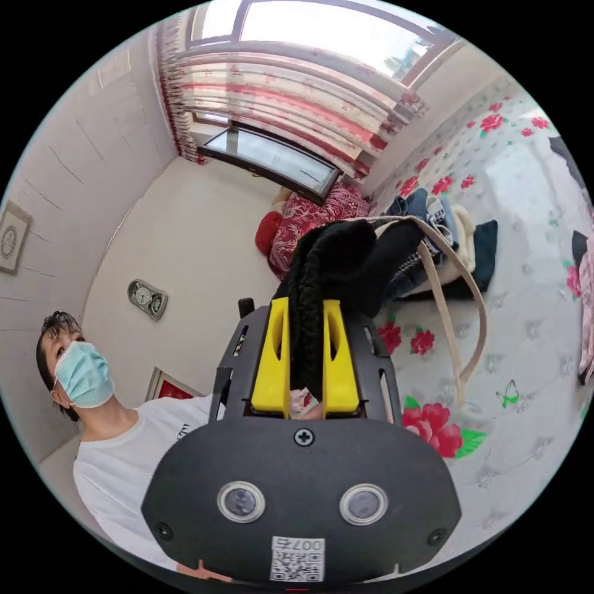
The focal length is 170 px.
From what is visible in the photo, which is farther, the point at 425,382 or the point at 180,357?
the point at 180,357

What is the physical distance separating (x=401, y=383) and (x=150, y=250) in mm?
3237

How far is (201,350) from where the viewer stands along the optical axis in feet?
6.93

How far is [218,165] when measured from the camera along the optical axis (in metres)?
2.31

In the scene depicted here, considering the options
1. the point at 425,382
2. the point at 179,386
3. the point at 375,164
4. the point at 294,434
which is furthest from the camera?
the point at 179,386

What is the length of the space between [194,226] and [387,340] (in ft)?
9.19

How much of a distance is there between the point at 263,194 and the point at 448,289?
9.268ft

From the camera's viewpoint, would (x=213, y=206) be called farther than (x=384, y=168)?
Yes

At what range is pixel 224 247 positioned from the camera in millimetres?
2313

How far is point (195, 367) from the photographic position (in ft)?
6.79

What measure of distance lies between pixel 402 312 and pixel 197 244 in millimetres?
2615

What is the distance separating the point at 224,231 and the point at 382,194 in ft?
7.25

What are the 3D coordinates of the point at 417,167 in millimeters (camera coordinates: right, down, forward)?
(1150, -1312, 1129)

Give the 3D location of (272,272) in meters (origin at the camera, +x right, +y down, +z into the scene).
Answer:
(-0.376, -0.447, 2.480)

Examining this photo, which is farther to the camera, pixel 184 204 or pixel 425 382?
pixel 184 204

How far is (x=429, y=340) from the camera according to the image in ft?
1.81

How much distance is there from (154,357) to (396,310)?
2.95 metres

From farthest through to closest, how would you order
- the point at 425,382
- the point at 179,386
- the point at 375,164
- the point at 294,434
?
the point at 179,386 > the point at 375,164 > the point at 425,382 > the point at 294,434

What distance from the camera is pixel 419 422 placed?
1.330ft

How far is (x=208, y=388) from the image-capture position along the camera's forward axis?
204.9 centimetres

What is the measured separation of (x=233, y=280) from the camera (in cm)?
232.1

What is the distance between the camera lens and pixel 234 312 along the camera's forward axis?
2.27m

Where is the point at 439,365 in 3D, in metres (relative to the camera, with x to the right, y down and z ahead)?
(0.484, 0.215, 0.459)
